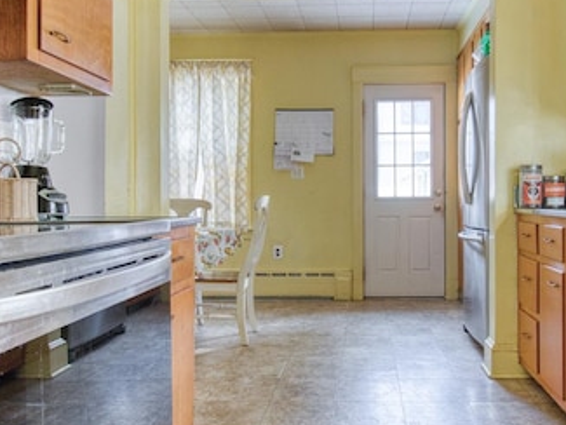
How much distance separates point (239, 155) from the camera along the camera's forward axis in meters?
4.63

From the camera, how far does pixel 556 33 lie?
2449mm

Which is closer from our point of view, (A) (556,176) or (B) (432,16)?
(A) (556,176)

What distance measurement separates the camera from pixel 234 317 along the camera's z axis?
4019 millimetres

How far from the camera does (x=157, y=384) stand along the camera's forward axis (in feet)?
4.43

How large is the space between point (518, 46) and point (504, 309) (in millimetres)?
1387

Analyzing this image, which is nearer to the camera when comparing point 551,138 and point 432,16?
point 551,138

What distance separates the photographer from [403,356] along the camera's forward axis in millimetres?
2935

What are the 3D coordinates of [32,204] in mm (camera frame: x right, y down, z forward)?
(-733, -27, 1568)

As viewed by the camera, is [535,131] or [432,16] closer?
[535,131]

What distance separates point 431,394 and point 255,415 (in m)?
0.83

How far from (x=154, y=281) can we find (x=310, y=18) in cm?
346

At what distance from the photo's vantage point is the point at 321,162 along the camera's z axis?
15.2 ft

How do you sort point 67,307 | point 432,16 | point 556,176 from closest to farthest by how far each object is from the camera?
point 67,307 → point 556,176 → point 432,16

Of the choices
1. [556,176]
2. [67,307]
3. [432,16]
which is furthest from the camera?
[432,16]

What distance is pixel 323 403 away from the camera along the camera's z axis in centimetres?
233

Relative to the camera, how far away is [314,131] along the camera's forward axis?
15.1ft

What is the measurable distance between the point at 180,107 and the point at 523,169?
3237 millimetres

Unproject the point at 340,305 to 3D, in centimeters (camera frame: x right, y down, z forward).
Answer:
(52, 80, 434)

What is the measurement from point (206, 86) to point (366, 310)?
8.14ft

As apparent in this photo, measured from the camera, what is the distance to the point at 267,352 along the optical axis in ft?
10.2

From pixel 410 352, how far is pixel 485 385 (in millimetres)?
607

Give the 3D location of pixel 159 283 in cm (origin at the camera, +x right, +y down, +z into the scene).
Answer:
(-32, 18, 137)
